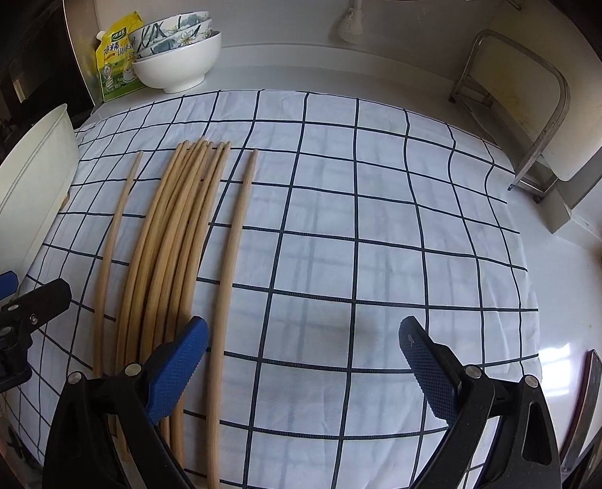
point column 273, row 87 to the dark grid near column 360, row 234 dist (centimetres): 24
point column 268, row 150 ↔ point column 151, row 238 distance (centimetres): 11
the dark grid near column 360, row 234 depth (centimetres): 15
